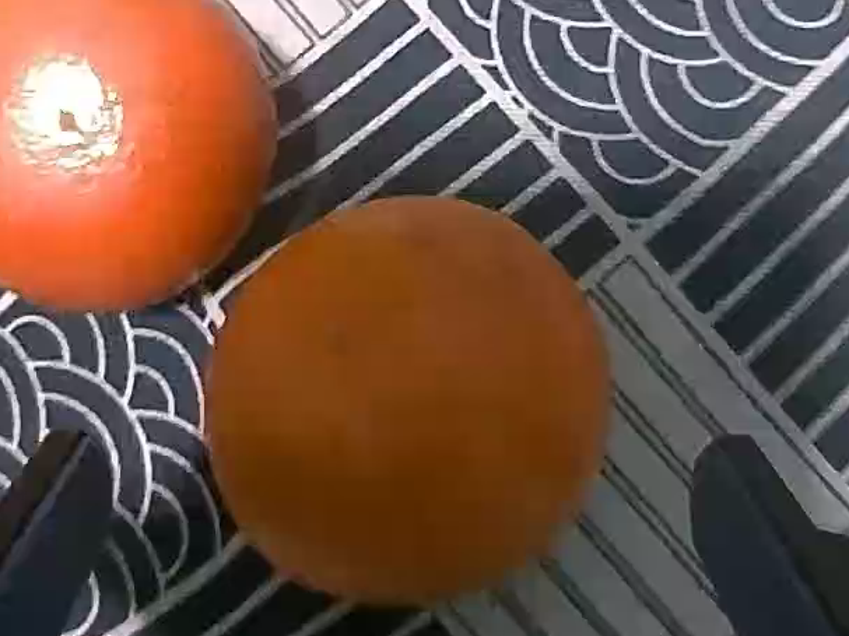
(1) If the fingers spread to 0.12 m, is the big orange @ x=409, y=372 narrow enough for them? Yes or no?
Solution: Yes
(2) The biggest orange @ x=98, y=113 stays where it is. Does the big orange @ x=409, y=372 need to be moved left or right to reach it?
Solution: Left
(3) Picture-wise, does getting the biggest orange @ x=98, y=113 to the big orange @ x=409, y=372 require moving it down or up?
Solution: Down
